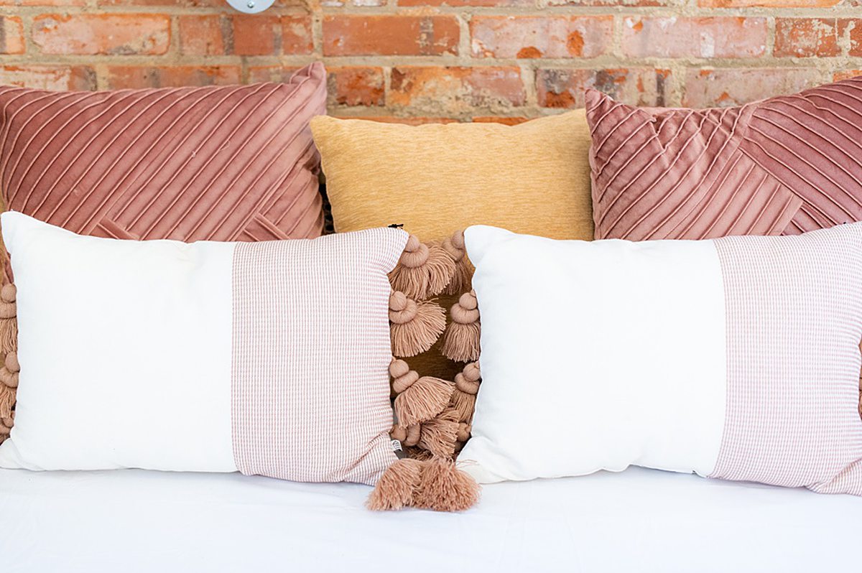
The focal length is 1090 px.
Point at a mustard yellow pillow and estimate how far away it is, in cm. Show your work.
Pixel: (458, 176)
Endpoints: (324, 171), (587, 179)
Size in pixels = sqrt((587 - 324)^2 + (179 - 171)^2) = 263 px
True size ≈ 33.3 cm
Depth = focal length * true size / size in pixels = 1090 * 33.3 / 263 = 138.0 cm
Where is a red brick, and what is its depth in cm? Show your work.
Pixel: (540, 36)
Endpoints: (470, 38), (611, 36)
Size in pixels = sqrt((611 - 470)^2 + (38 - 36)^2) = 141 px
True size ≈ 20.6 cm
Depth = focal length * true size / size in pixels = 1090 * 20.6 / 141 = 159.2 cm
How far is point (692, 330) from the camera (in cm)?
117.3
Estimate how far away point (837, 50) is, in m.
1.60
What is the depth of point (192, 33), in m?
1.59
